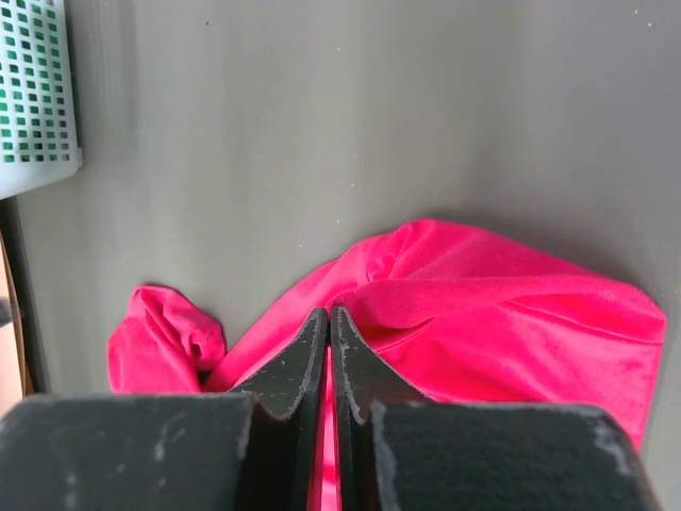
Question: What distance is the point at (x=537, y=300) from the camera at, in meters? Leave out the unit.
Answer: 0.217

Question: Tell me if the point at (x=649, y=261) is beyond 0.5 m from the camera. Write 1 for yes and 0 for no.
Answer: 0

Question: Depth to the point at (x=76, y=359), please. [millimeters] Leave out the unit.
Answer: 515

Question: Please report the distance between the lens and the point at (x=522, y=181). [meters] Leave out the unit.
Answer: 0.232

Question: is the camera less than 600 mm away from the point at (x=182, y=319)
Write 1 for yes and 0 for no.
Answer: 1

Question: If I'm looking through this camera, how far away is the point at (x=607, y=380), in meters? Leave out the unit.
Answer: 0.215

